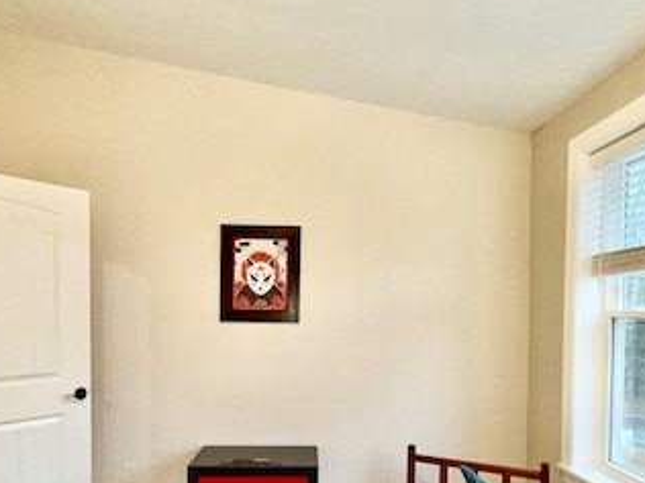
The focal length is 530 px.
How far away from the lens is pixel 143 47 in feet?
9.40

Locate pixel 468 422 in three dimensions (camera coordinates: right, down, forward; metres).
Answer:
(0.82, 1.03, 2.81)

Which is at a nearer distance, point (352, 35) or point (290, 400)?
point (352, 35)

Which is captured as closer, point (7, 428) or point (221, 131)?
point (7, 428)

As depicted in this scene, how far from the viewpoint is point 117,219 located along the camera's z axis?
9.46 feet

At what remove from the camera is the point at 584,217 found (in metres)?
2.44

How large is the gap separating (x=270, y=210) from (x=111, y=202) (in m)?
0.85

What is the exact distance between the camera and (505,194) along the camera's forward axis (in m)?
2.98

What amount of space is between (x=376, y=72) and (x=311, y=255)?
96 cm

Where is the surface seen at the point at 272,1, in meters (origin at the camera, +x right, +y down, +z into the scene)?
(-0.19, -0.90, 2.22)

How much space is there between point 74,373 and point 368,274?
5.28ft

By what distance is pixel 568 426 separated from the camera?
2348 millimetres

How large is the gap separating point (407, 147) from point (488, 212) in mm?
577

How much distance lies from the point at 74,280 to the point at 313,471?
59.6 inches

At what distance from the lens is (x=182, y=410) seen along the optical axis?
2.77 m

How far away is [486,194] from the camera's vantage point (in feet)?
9.76

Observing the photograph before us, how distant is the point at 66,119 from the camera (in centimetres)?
294

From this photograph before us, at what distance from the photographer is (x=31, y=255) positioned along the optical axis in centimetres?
254

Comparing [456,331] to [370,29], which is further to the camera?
[456,331]

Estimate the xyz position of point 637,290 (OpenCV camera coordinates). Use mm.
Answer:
(1351, 225, 2220)

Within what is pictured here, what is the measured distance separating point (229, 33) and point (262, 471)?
6.61ft
